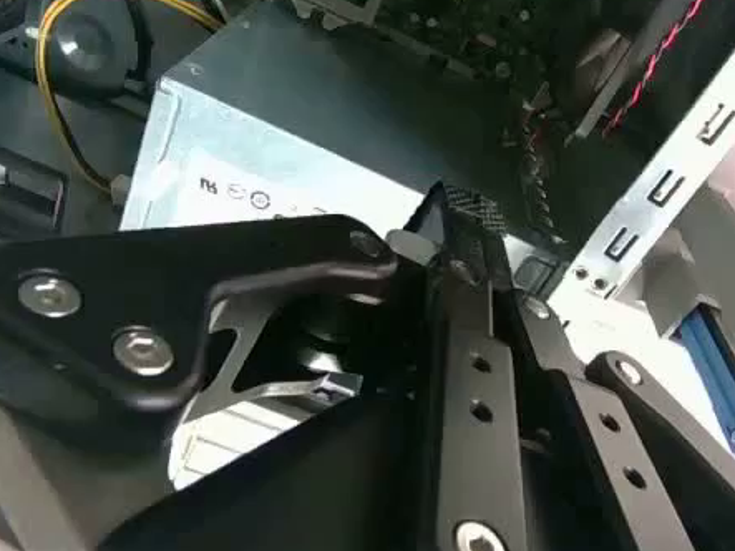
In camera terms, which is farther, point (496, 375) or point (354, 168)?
point (354, 168)

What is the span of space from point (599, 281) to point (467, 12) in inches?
6.44

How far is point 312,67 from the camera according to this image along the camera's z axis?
10.03 inches

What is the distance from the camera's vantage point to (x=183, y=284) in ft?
0.283

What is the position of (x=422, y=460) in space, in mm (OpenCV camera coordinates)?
(6, 21, 73)

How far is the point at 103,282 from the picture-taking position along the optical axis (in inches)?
3.19

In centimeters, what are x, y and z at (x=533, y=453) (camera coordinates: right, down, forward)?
(2.3, 2.5, 9.2)

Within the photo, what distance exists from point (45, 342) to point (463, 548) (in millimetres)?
47

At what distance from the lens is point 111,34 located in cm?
34.7

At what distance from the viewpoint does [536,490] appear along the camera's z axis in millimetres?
85

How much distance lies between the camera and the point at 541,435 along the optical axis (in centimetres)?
9.8

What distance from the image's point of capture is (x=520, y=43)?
31.2cm

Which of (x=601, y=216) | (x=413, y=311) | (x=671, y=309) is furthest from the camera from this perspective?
(x=671, y=309)

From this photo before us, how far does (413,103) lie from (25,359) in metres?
0.224

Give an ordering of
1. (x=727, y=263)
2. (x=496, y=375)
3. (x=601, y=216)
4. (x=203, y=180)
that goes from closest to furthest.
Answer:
(x=496, y=375)
(x=601, y=216)
(x=203, y=180)
(x=727, y=263)

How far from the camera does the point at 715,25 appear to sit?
0.550ft

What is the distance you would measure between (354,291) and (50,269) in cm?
4.5

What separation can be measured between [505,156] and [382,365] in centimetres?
17.4

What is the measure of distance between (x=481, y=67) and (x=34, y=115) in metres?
0.217

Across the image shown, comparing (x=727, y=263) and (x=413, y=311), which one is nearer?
(x=413, y=311)

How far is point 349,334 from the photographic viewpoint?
0.110 metres

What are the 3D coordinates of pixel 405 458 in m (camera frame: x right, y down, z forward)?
(0.005, 0.022, 0.080)
